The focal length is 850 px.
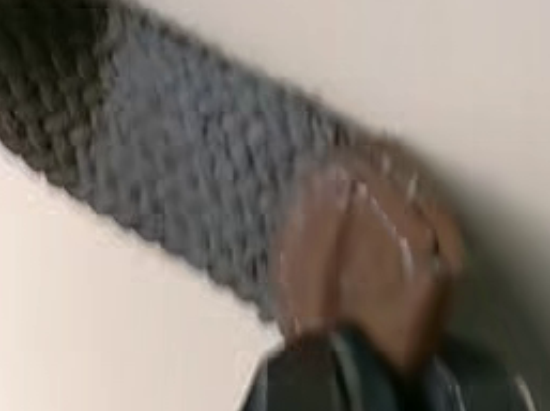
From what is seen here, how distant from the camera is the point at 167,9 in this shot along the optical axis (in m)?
0.14

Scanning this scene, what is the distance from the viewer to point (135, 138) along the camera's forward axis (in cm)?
12.0

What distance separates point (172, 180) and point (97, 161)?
0.01 m

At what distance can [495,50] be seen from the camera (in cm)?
9.4

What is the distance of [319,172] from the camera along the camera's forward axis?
3.89 inches

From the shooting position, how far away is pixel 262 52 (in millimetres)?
127

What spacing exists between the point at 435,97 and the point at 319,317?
31 millimetres

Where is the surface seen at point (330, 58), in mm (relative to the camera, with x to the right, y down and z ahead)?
(8, -19, 116)

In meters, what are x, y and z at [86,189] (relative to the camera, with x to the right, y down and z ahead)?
(-0.027, -0.002, 0.126)

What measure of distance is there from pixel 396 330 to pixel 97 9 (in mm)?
75

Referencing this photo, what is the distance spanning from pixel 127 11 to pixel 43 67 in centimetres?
1.5

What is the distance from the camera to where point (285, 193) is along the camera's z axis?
0.11 meters

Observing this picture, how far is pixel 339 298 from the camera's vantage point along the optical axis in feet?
0.30

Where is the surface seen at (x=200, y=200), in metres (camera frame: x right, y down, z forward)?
(-0.010, 0.000, 0.114)

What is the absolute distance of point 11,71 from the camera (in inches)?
5.11

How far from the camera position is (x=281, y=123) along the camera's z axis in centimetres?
10.9
